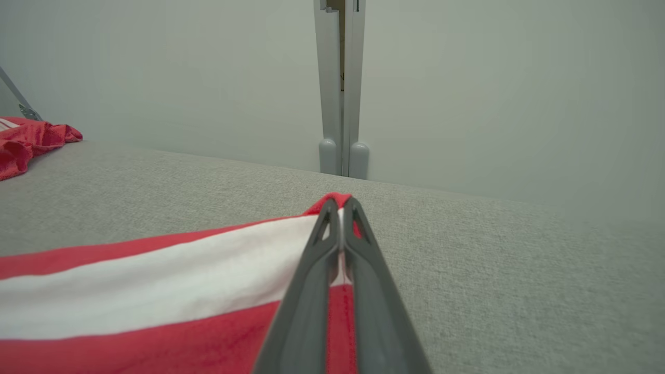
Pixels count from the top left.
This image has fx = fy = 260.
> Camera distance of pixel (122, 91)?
594 millimetres
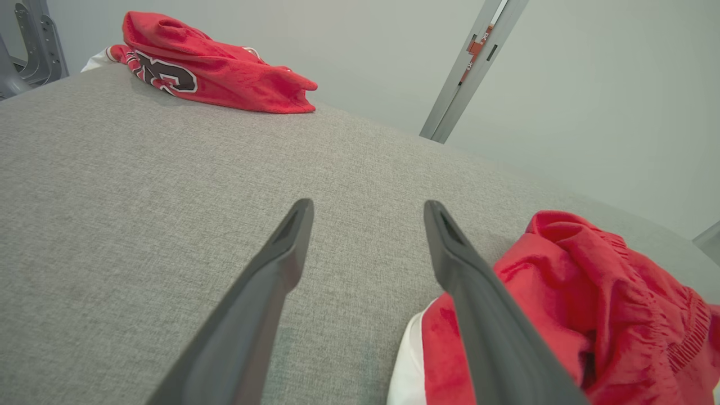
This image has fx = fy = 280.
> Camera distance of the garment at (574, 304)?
177 millimetres
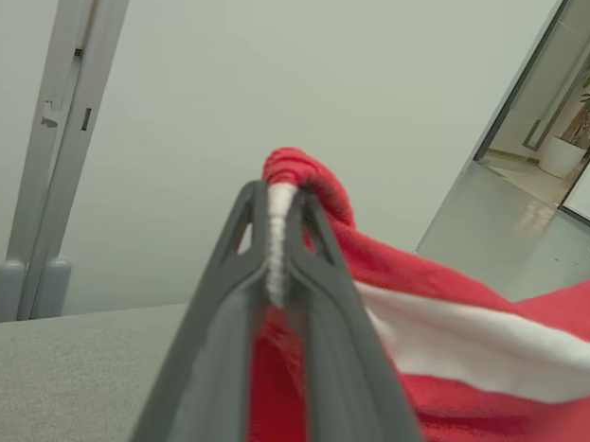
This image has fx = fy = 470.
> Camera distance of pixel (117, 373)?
431 millimetres
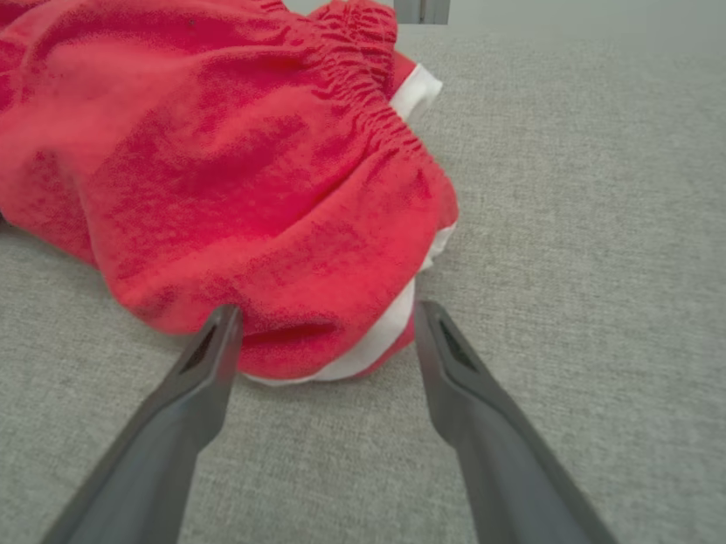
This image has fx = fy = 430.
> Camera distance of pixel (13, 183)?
116 millimetres
